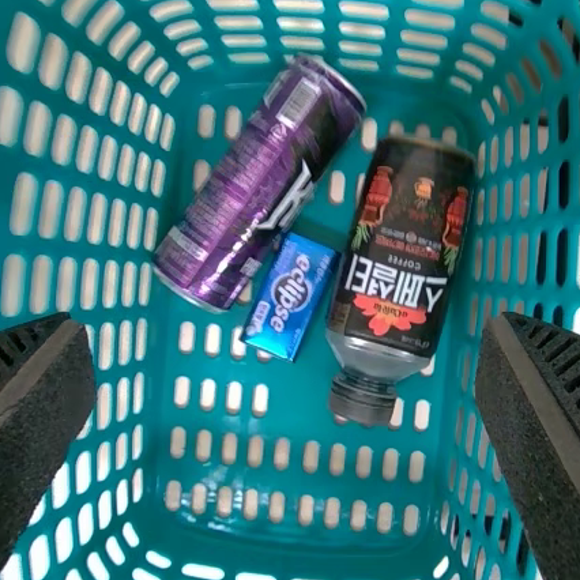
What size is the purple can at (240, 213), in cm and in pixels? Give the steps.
True size ≈ 15.0 cm
Edges: (183, 296), (337, 73)
Apparent size = √((337 - 183)² + (296 - 73)²) = 271 px
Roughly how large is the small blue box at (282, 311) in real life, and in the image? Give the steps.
True size ≈ 7.4 cm
Edges: (265, 350), (314, 242)
Apparent size = √((314 - 265)² + (350 - 242)²) = 119 px
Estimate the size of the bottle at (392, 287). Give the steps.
True size ≈ 16.1 cm
Edges: (361, 422), (428, 140)
Apparent size = √((428 - 361)² + (422 - 140)²) = 290 px
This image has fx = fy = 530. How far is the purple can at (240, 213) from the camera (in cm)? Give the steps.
Depth = focal length · true size / apparent size = 530 · 15.0 / 271 = 29.3 cm
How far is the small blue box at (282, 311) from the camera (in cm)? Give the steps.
Depth = focal length · true size / apparent size = 530 · 7.4 / 119 = 33.0 cm
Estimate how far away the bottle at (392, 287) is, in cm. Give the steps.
Depth = focal length · true size / apparent size = 530 · 16.1 / 290 = 29.4 cm
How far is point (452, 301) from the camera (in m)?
0.346
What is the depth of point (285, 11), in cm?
27.8
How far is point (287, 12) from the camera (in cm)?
27.8
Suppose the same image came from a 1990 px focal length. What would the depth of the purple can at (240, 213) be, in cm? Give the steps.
Depth = focal length · true size / apparent size = 1990 · 15.0 / 271 = 110.1 cm
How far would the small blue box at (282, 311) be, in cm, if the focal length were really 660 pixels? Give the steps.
Depth = focal length · true size / apparent size = 660 · 7.4 / 119 = 41.0 cm
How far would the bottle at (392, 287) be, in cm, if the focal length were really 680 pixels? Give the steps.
Depth = focal length · true size / apparent size = 680 · 16.1 / 290 = 37.8 cm
